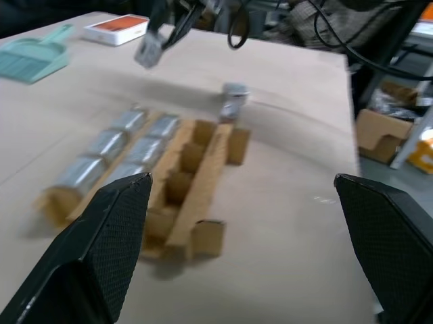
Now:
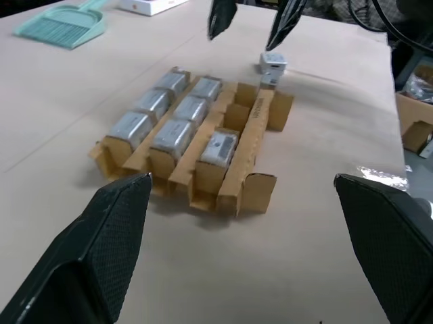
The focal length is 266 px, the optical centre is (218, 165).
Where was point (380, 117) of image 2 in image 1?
[338, 145]
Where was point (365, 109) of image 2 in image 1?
[323, 136]
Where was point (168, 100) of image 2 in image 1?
[124, 141]
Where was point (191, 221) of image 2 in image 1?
[143, 271]
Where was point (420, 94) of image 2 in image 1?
[386, 109]
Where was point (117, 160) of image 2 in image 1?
[65, 209]
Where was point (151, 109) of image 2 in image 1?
[102, 153]
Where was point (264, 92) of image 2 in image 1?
[221, 127]
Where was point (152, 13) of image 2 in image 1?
[118, 43]
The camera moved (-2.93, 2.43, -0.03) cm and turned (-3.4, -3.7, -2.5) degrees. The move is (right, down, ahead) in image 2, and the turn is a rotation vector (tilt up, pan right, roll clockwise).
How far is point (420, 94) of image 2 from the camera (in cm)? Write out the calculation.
Same point in image 1: (386, 109)
Lens distortion: small
Corrected for the turn = (386, 109) rotated by (3.4, 3.7, 2.5) degrees = (417, 98)
Disparity in y = 98 − 94 = 4 px, too small to triangulate
Depth ≈ 129.0 cm
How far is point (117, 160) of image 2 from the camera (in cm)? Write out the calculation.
Same point in image 1: (65, 209)
Lens distortion: small
Corrected for the turn = (65, 209) rotated by (3.4, 3.7, 2.5) degrees = (87, 186)
Disparity in x = 87 − 117 = -30 px
Pixels from centre = 87 − 218 = -131 px
Depth = (focal length × move right − pixels from centre × move ahead) / disparity = (266 × (-2.93) − (-131) × (-0.03)) / (-30) = (-779.38 − 3.93) / (-30) = -783.31 / (-30) = 26.1 cm
